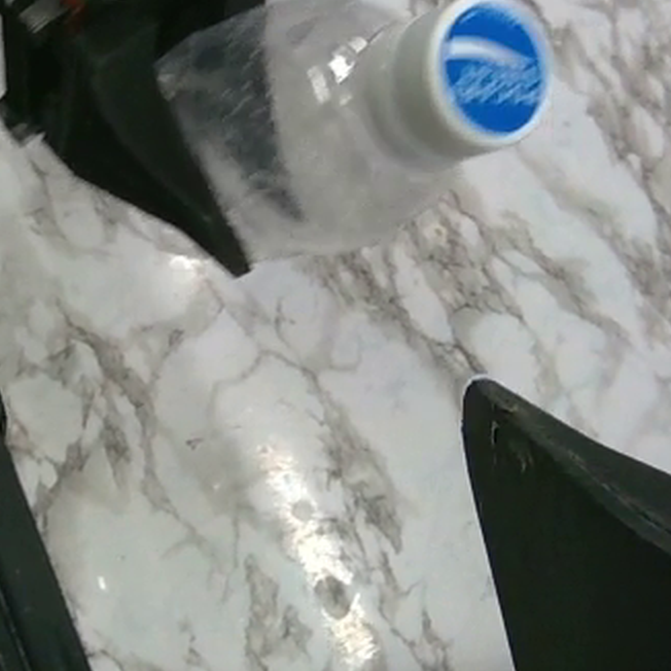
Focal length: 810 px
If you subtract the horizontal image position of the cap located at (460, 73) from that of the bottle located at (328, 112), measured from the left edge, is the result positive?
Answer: No.
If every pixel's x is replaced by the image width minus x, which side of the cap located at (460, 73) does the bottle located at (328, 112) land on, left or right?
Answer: Right.
